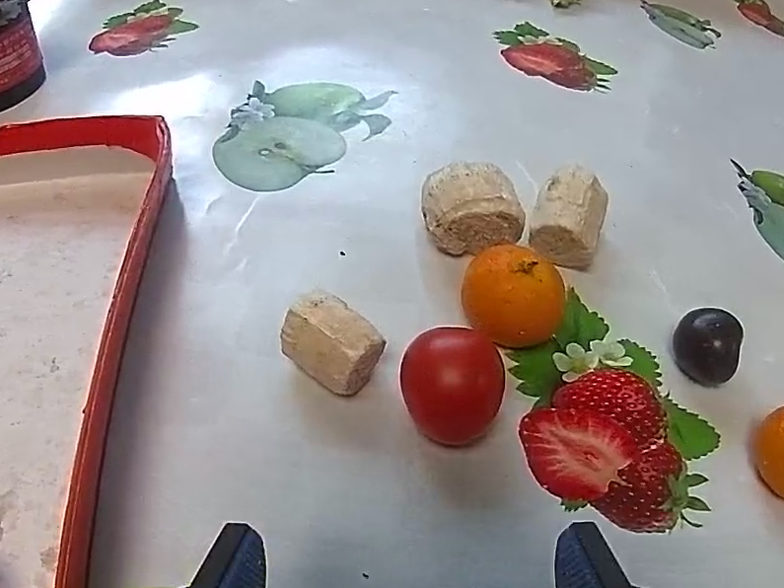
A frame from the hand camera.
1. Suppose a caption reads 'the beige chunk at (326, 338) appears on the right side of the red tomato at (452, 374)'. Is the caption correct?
No
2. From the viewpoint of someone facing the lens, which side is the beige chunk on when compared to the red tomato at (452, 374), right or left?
Right
